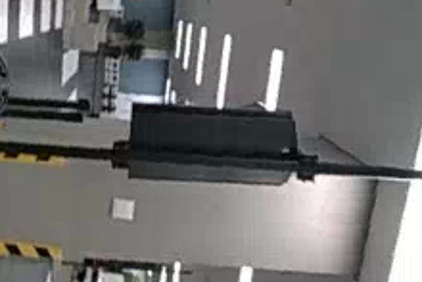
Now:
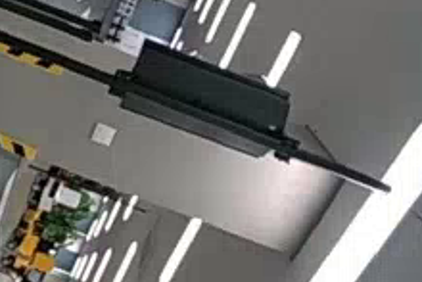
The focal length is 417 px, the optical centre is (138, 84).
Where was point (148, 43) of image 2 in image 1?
[136, 106]
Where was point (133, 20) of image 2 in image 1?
[121, 85]
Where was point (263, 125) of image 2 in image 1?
[276, 151]
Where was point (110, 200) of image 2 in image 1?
[154, 273]
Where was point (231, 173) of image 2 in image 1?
[261, 210]
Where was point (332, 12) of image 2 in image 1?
[304, 20]
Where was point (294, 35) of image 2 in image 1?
[277, 52]
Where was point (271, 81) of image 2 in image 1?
[269, 105]
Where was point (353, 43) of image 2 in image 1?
[334, 42]
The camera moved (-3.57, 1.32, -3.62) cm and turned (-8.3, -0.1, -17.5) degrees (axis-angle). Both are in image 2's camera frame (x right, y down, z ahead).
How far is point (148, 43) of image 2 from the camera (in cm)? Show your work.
In image 1: (136, 106)
Lens distortion: small
Corrected for the turn = (136, 106) rotated by (8.3, 0.1, 17.5) degrees = (139, 45)
Parallax in x = 139 − 148 = -9 px, too small to triangulate
Depth by eye ≈ 179.3 cm
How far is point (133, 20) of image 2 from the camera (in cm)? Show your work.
In image 1: (121, 85)
Lens distortion: small
Corrected for the turn = (121, 85) rotated by (8.3, 0.1, 17.5) degrees = (131, 20)
Parallax in x = 131 − 133 = -2 px, too small to triangulate
Depth by eye ≈ 1270.5 cm
